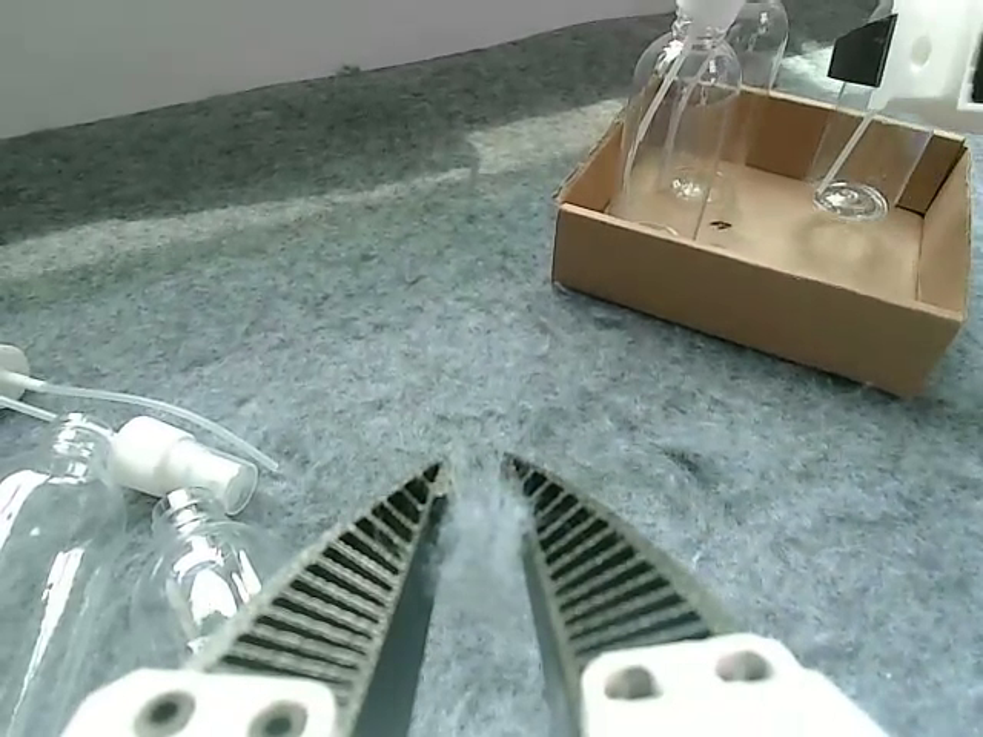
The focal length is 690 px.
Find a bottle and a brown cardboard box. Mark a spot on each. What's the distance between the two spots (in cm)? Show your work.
Bottle: at (687, 76), depth: about 26.3 cm
Brown cardboard box: at (862, 303), depth: about 24.8 cm
Offset in the image plane: about 10.5 cm
Depth offset = 26.3 - 24.8 = 1.5 cm
Total distance = sqrt(offset in the image plane^2 + depth offset^2) = sqrt(10.5^2 + 1.5^2) = 10.6 cm
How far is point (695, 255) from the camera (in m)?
0.266
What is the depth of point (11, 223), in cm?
32.4
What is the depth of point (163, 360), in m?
0.268
